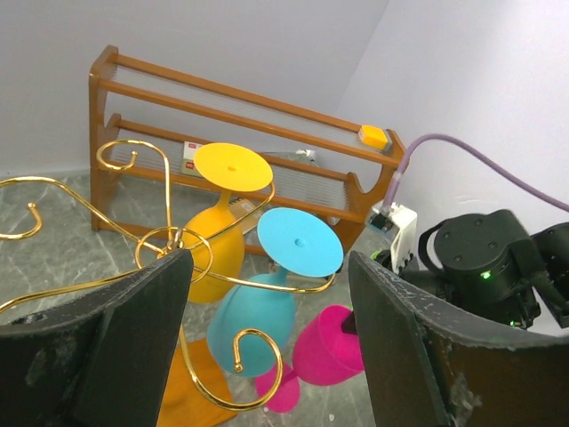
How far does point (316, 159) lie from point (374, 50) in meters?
0.37

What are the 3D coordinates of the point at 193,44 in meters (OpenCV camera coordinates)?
(-0.179, -0.338, 0.684)

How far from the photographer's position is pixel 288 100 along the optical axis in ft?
3.03

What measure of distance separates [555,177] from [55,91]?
0.93 m

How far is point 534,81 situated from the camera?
25.86 inches

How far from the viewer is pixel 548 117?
0.65 metres

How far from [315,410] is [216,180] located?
1.374 ft

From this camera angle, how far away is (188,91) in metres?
0.53

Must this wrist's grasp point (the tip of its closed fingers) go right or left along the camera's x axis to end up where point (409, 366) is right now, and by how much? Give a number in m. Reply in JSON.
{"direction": "right", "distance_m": 0.028}

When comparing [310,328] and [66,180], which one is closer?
[310,328]

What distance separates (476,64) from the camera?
727mm

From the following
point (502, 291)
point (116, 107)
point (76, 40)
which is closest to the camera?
point (502, 291)

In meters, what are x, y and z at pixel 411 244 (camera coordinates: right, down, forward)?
(0.142, 0.031, 0.386)

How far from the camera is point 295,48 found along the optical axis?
2.673ft

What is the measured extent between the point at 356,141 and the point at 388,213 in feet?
0.85

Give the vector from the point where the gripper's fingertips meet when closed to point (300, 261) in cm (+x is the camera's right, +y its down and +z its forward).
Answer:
(1.2, 1.6, 11.8)

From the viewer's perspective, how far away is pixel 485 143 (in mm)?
741

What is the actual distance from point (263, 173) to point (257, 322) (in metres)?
0.14

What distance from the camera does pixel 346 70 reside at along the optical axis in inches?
37.46

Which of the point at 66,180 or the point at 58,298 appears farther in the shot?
the point at 66,180

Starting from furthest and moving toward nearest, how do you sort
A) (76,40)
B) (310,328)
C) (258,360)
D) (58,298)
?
1. (76,40)
2. (58,298)
3. (310,328)
4. (258,360)

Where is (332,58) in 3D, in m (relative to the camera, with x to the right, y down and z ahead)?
(0.128, -0.408, 0.896)

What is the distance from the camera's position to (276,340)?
322mm

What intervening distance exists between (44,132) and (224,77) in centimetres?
37.4

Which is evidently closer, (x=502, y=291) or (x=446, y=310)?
(x=446, y=310)

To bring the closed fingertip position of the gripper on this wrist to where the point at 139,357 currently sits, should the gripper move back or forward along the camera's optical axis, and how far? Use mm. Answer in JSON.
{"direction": "back", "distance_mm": 50}

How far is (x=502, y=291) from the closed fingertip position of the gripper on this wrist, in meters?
0.23
